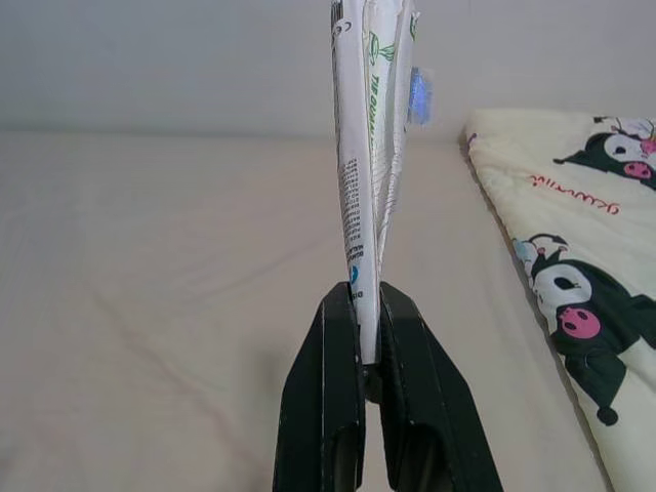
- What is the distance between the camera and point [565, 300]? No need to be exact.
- 20 in.
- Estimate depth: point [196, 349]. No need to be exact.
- 19 in.
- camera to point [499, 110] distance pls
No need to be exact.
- 34 in.
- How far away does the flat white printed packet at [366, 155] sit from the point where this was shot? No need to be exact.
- 4 in.
